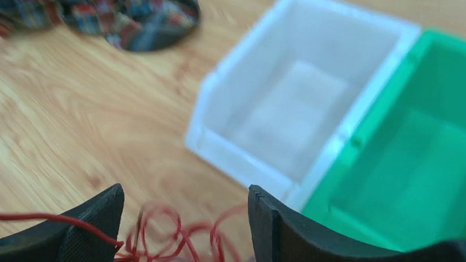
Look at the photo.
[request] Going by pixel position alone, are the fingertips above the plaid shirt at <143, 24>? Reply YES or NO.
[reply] NO.
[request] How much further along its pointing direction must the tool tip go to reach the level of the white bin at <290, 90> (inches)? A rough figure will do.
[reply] The axial distance from the jaws to the white bin at <290, 90> is 7 inches.
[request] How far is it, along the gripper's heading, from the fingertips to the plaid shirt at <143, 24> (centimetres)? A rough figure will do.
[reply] Ignoring sideways offset, the plaid shirt at <143, 24> is ahead of the fingertips along the approach axis by 29 centimetres.
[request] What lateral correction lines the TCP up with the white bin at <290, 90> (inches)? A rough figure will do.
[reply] The lateral move that lines the hand up with the white bin at <290, 90> is 4 inches right.
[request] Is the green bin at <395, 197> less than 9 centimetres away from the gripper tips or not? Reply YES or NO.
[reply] NO
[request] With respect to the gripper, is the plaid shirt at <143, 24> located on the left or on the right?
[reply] Relative to my fingers, the plaid shirt at <143, 24> is on my left.
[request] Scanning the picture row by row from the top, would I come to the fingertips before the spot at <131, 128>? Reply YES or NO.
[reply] NO.
